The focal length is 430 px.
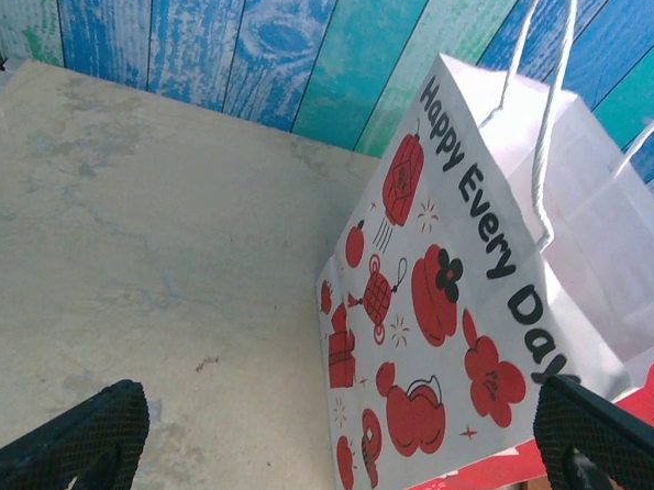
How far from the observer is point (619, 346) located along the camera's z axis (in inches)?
9.51

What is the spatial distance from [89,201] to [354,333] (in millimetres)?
284

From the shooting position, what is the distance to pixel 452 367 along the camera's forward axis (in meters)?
0.221

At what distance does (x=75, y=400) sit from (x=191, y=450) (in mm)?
92

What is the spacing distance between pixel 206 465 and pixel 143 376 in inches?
3.34

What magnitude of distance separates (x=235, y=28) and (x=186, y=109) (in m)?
0.115

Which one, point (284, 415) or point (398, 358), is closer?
point (398, 358)

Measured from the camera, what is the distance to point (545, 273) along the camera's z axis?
0.544 ft

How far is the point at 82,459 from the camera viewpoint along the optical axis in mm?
74

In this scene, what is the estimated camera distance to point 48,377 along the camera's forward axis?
0.317 meters

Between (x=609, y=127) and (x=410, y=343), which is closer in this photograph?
(x=410, y=343)

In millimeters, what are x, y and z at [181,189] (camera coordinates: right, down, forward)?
(-155, -59, 464)

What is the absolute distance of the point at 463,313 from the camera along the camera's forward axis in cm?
21.4

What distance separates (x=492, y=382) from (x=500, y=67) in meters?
0.470

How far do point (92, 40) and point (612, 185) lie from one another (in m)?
0.550

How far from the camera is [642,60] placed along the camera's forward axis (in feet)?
1.729

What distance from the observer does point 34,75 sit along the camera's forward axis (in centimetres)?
48.8

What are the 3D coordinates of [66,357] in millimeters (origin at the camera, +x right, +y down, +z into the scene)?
(-199, 86, 329)

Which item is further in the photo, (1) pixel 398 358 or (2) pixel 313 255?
(2) pixel 313 255

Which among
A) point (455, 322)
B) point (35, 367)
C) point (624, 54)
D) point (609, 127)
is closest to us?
point (455, 322)

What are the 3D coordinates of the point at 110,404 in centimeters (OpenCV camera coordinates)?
(-4.1, 3.1, 8.2)

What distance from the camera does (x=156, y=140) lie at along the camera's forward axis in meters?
0.494

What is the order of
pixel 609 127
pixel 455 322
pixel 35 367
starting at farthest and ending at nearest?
pixel 609 127 → pixel 35 367 → pixel 455 322
